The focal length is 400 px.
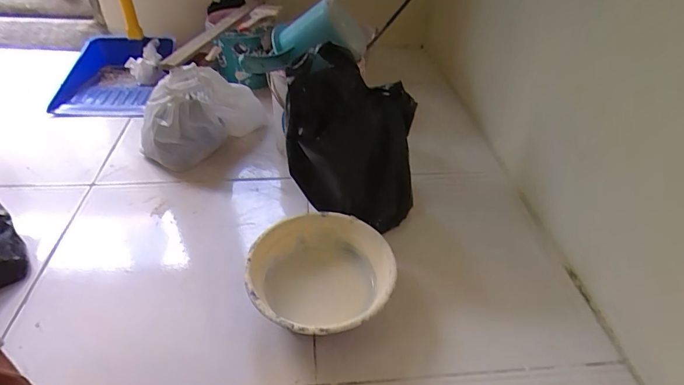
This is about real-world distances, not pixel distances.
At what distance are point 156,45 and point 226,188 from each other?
60.4 centimetres

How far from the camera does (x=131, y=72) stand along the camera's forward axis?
1.096 meters

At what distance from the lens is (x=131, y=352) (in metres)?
0.530

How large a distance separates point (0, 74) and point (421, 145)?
1.305 meters

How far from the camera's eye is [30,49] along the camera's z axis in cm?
122.2

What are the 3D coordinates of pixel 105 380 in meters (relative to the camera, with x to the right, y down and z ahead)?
(-0.289, 0.229, 0.494)

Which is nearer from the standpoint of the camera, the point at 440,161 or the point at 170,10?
the point at 440,161

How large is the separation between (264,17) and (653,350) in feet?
3.149

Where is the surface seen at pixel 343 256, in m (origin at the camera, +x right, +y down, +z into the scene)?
(0.002, 0.098, 0.616)

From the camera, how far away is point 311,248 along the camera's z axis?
2.030ft

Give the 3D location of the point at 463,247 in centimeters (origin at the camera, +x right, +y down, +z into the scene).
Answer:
(20.1, 9.1, 66.9)

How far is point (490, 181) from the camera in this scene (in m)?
0.796

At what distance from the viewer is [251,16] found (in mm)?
986

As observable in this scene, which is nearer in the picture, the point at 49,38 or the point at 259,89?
the point at 259,89

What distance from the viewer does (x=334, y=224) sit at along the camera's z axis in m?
0.623

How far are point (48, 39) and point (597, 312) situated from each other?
1561 mm

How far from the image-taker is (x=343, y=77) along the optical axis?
1.946 ft

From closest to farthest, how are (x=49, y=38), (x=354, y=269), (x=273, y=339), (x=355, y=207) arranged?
(x=273, y=339) < (x=354, y=269) < (x=355, y=207) < (x=49, y=38)

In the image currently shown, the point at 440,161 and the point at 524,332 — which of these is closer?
the point at 524,332

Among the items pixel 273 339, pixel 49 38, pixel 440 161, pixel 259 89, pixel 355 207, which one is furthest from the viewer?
pixel 49 38

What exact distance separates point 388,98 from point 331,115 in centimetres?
9.0

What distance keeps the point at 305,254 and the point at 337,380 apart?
19.0 centimetres

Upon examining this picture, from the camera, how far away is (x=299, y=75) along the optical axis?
1.886ft
